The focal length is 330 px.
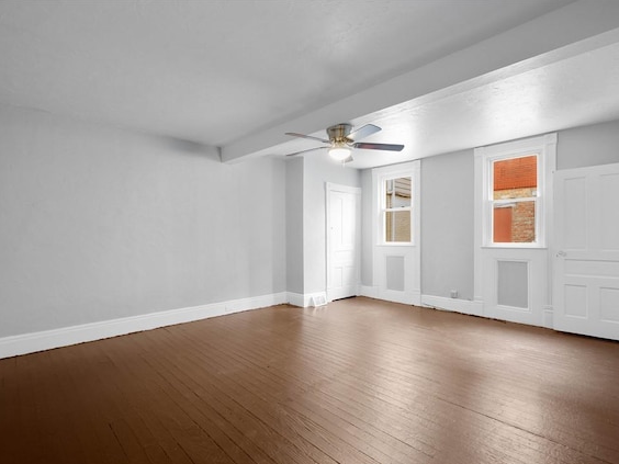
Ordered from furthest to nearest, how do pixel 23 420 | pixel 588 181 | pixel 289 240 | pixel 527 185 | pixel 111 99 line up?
pixel 289 240 → pixel 527 185 → pixel 588 181 → pixel 111 99 → pixel 23 420

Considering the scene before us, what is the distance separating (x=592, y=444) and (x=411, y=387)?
117 centimetres

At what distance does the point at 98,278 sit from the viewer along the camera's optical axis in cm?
411

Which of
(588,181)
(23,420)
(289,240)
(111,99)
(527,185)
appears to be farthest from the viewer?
(289,240)

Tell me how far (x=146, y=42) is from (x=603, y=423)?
14.0ft

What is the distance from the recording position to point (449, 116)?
12.5ft

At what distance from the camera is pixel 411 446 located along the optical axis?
2.04 m

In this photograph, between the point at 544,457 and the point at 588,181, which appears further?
the point at 588,181

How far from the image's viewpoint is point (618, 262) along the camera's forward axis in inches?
157

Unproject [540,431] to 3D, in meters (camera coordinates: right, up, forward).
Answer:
(1.54, -1.34, 2.21)

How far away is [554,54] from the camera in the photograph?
220 cm

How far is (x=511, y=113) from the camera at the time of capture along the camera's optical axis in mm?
3769

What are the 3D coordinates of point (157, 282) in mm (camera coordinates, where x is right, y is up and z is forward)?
(-2179, -722, 4629)

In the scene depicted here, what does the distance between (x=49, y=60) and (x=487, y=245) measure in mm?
5821

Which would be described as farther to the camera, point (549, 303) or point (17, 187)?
point (549, 303)

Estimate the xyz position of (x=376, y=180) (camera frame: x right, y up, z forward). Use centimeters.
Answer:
(138, 106, 674)

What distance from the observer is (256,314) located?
211 inches

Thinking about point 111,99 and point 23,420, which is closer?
point 23,420

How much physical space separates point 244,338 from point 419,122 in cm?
346

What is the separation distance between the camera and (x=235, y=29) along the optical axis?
2272 millimetres

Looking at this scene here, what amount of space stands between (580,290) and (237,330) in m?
4.49

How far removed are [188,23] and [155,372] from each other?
3023mm

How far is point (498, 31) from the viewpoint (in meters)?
2.35
